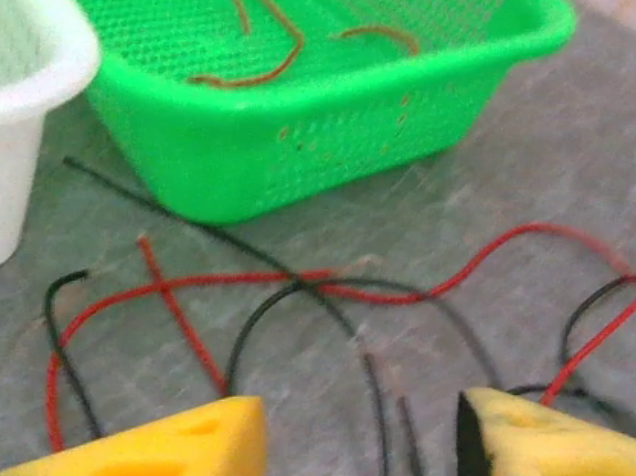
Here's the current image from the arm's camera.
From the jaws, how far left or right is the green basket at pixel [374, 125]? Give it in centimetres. 0.6 right
